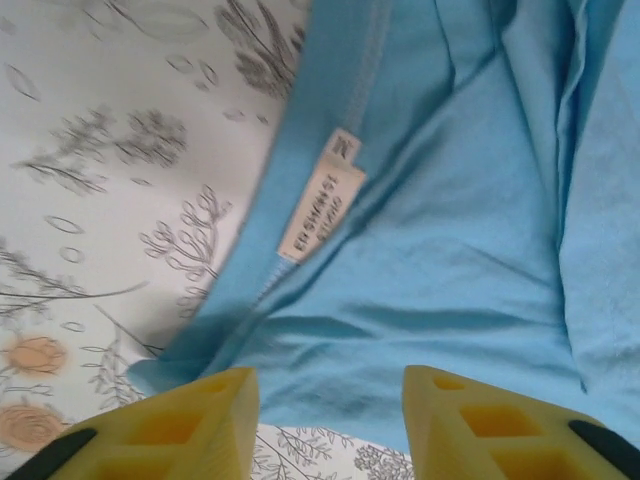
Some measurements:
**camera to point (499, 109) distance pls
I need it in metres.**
0.133 m

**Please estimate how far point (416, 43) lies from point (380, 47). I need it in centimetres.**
1.2 cm

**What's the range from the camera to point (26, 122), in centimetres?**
12.0 cm

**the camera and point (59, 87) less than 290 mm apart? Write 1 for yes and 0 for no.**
1

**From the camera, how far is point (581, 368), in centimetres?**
17.9 cm

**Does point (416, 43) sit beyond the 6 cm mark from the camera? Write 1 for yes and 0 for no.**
1

